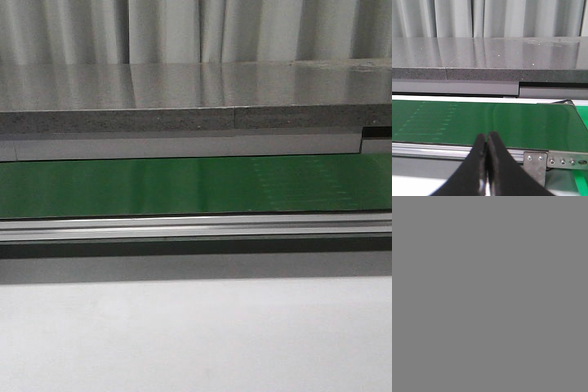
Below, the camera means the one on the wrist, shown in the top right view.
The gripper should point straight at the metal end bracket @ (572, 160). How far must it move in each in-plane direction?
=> The planar move that aligns the end effector with the metal end bracket @ (572, 160) is 4.8 inches to the right and 4.7 inches down.
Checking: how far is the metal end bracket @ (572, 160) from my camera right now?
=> Along the camera's viewing axis, the metal end bracket @ (572, 160) is 11.3 inches out.
